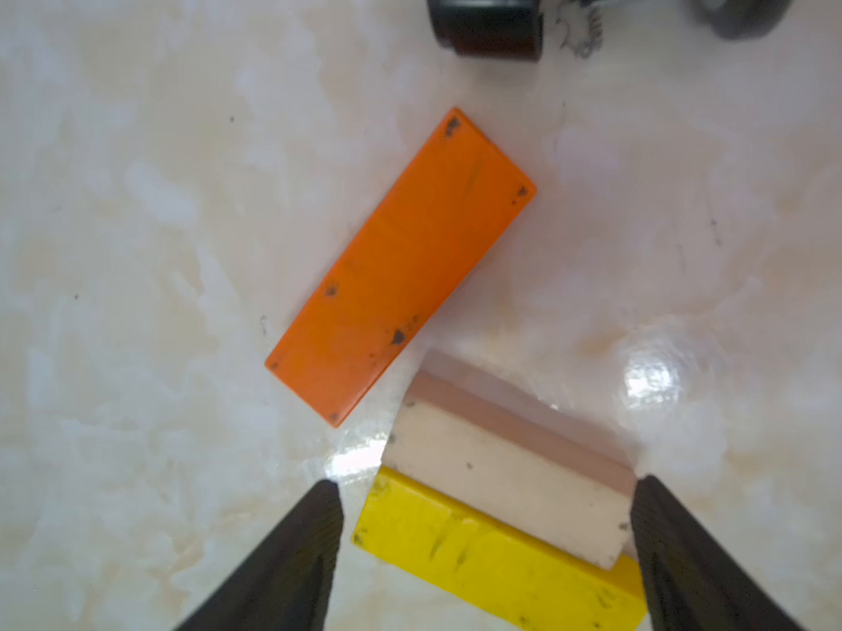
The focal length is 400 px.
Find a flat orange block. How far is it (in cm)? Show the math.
Position in the image: (401, 266)
Edge pixels: (293, 391), (497, 147)
Apparent size = sqrt((497 - 293)^2 + (391 - 147)^2) = 318 px
Real size ≈ 8.8 cm
Distance from the camera = focal length * real size / apparent size = 400 * 8.8 / 318 = 11.1 cm
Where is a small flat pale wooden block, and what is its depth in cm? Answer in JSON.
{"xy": [509, 482], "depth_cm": 11.7}
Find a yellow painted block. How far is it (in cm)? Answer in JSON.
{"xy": [487, 559], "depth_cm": 12.1}
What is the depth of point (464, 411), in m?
0.119
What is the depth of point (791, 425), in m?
0.119
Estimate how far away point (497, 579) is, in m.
0.122
